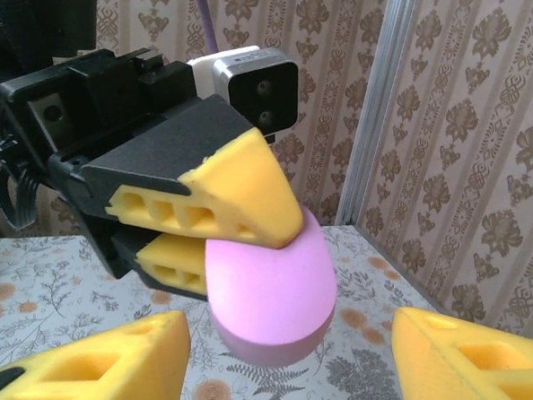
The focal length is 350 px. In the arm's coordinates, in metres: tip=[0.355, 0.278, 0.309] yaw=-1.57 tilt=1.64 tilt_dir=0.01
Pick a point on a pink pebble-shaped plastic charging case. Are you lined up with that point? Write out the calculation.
Pink pebble-shaped plastic charging case: at (267, 291)
Where the gripper would land if lowered straight down: (289, 335)
Gap right in the picture ≈ -0.007 m
Gap up in the picture ≈ 0.011 m
Picture right, in the arm's axes = (cos(yaw), sin(yaw)) = (cos(-1.57), sin(-1.57)) = (0.001, -1.000)
Picture up, in the arm's axes = (-sin(yaw), cos(yaw)) = (1.000, 0.001)
Move = gap right · picture right + gap up · picture up = -0.007 · (0.001, -1.000) + 0.011 · (1.000, 0.001) = (0.011, 0.007) m
New position = tip + move = (0.355, 0.278) + (0.011, 0.007) = (0.366, 0.285) m
Length of the move = √(0.011² + 0.007²) = 0.013 m
Lined up (within 0.02 m)? 0.013 < 0.02, so yes
